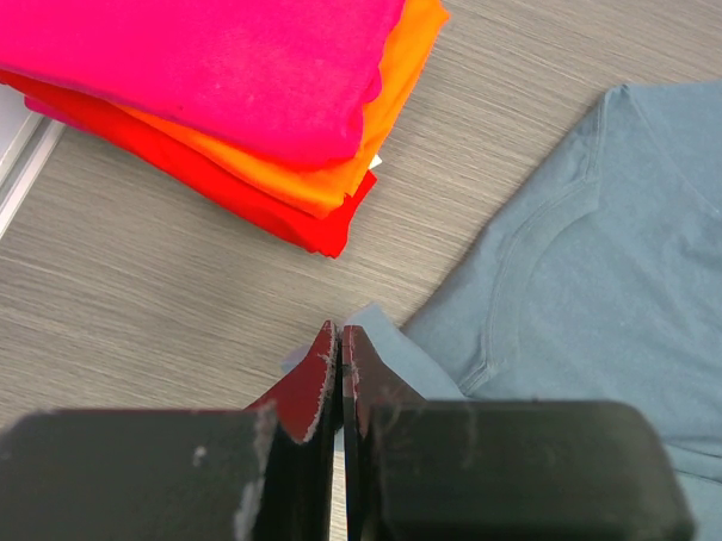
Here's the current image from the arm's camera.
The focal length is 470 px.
the surface at (617,122) depth (from camera): 46 cm
the surface at (510,143) ↔ the surface at (661,277) distance: 18 cm
range to the surface at (538,98): 45 cm
the surface at (144,302) distance to camera: 34 cm
the surface at (93,160) camera distance: 36 cm
